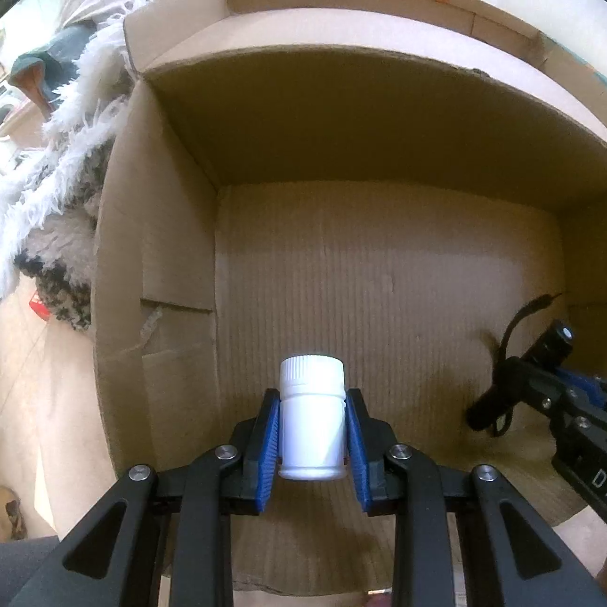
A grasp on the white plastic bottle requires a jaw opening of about 2.3 cm.
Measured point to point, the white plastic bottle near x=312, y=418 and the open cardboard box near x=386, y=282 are 9.9 cm apart.
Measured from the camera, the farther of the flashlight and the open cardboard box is the open cardboard box.
